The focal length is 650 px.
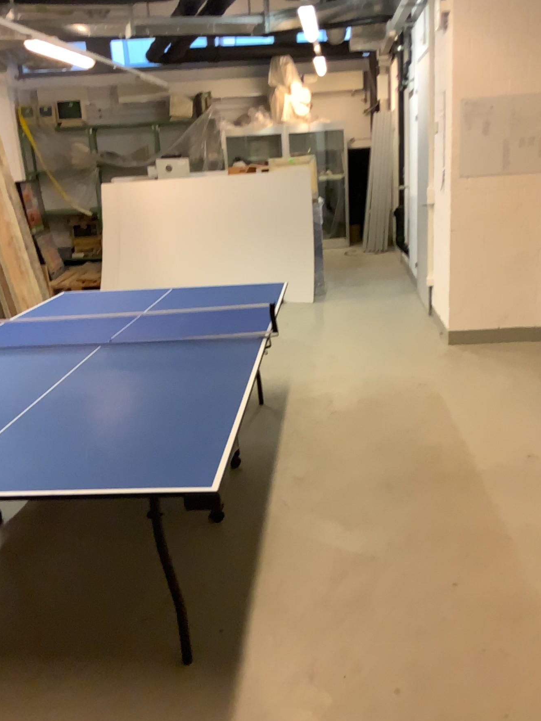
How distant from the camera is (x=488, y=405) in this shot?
12.7 ft

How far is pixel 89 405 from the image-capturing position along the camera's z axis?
7.23 feet

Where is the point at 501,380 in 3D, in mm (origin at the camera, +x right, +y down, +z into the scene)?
(1512, 131, 4250)

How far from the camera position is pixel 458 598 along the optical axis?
2.29m

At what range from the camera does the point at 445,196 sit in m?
4.83

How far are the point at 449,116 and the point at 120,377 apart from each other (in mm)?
3473

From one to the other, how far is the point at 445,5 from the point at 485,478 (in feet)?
11.4

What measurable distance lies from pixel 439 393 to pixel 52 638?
2.72 m

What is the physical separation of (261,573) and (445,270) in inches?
125

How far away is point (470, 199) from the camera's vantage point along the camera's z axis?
478cm

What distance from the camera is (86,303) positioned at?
3456 mm

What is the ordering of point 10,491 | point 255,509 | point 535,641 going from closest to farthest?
point 10,491, point 535,641, point 255,509

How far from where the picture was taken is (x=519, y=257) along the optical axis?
16.1 ft

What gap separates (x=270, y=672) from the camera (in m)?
2.02

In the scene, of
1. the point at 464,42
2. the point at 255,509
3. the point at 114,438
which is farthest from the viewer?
the point at 464,42

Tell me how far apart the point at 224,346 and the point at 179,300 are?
21.7 inches

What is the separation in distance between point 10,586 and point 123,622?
21.6 inches

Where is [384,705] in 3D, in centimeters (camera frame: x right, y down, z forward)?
(33, 99, 188)

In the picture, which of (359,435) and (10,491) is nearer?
(10,491)

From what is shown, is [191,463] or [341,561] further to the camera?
[341,561]

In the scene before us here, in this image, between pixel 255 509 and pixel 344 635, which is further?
pixel 255 509

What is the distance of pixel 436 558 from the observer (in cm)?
251

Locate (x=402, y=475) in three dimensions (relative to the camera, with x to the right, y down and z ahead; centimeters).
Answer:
(64, 56, 315)
